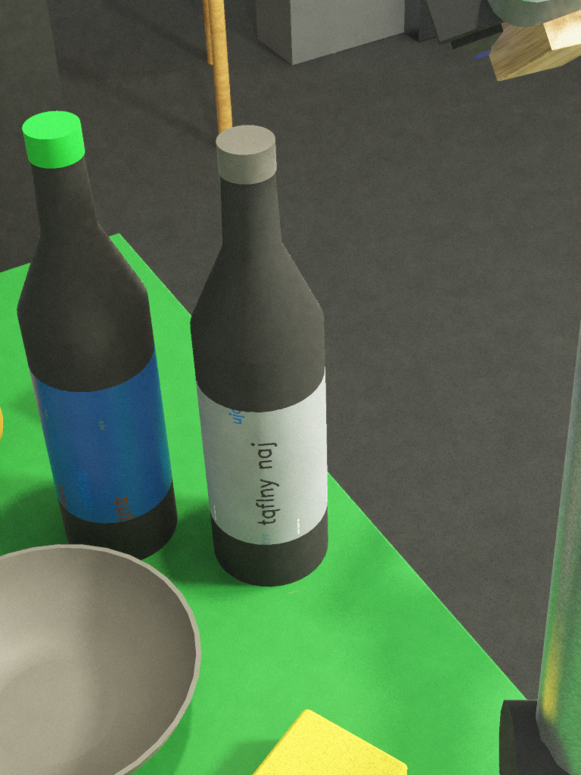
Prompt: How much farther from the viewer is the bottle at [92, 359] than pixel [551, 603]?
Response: 0.7ft

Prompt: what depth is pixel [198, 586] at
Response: 2.6ft

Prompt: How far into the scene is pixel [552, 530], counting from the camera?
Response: 5.4ft

